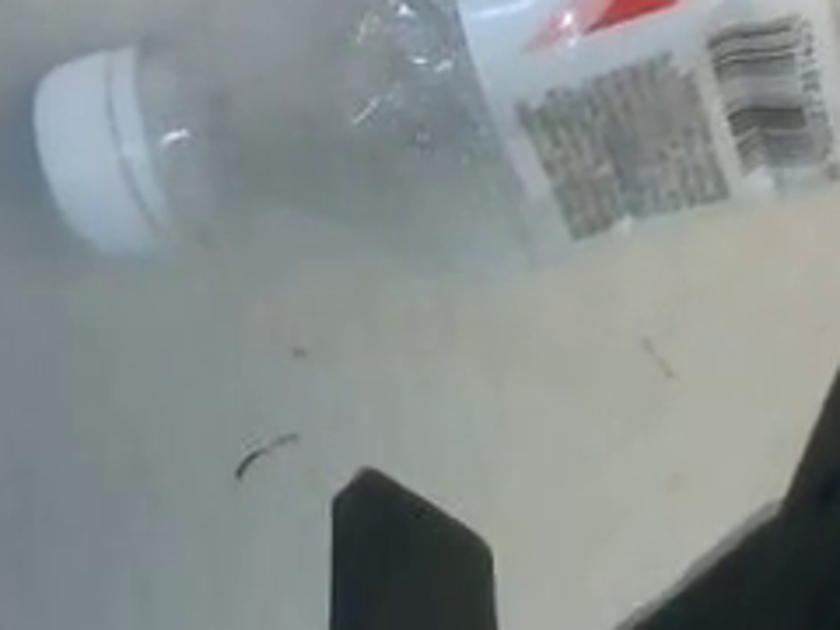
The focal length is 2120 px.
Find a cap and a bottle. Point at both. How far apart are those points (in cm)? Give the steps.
Cap: at (103, 169), depth ≈ 32.6 cm
Bottle: at (593, 12), depth ≈ 29.0 cm
Gap across the image ≈ 7.3 cm
Depth gap = 32.6 − 29.0 = 3.6 cm
Straight-line distance = √(gap across the image² + depth gap²) = √(7.3² + 3.6²) = 8.1 cm
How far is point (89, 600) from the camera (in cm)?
43.5
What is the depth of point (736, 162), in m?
0.310
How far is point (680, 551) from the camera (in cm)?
42.7
